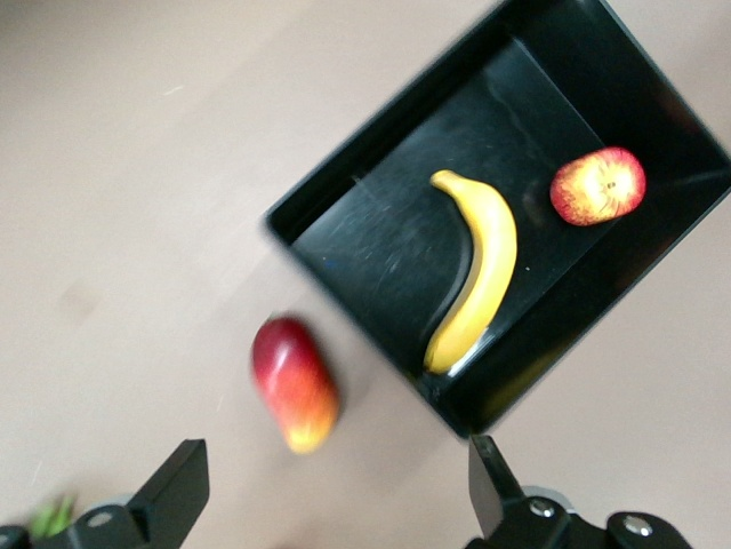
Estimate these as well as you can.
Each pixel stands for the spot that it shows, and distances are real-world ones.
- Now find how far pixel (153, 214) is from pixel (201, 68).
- 144 mm
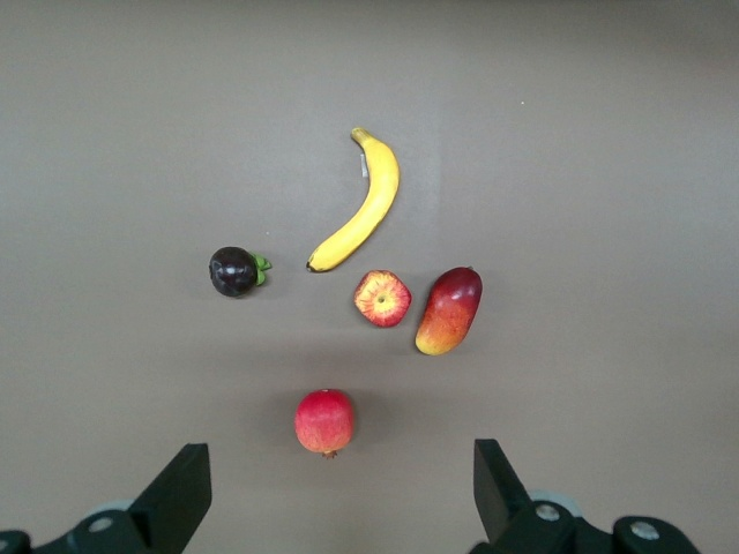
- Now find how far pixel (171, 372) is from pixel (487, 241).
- 460 mm
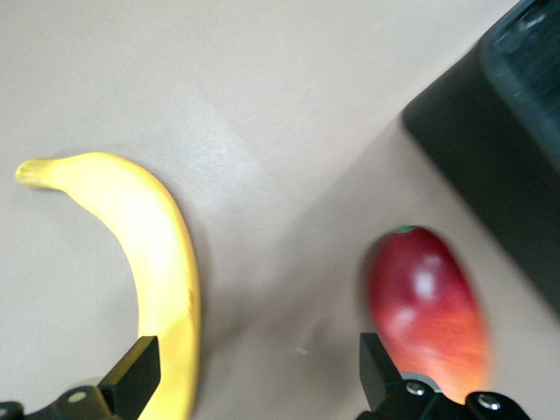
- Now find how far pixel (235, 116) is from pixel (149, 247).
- 102 mm
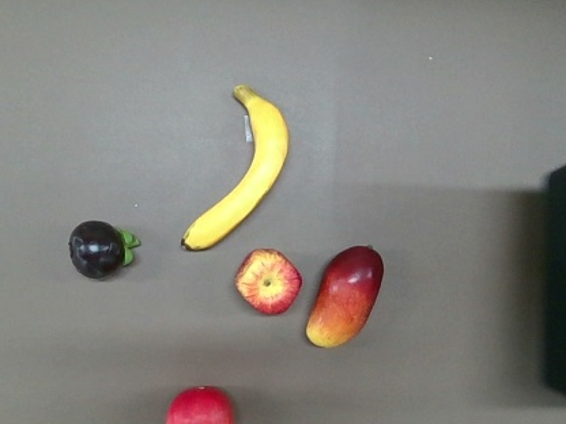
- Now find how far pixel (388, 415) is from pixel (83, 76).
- 529 mm
